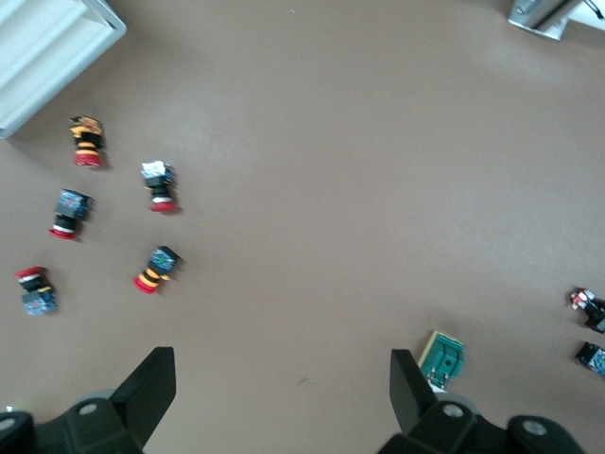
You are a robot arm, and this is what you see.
estimated 3D distance, the spot at pixel [352, 355] to the spot at pixel [464, 107]	0.436 m
the spot at pixel [518, 283] depth from viewpoint	0.584 m
depth reading for the spot at pixel [391, 48]	0.573 m
the spot at pixel [464, 107] observed depth	0.572 m
the spot at pixel [511, 406] camera depth	0.596 m
the spot at pixel [391, 48] → the spot at pixel [324, 188] length	0.243 m
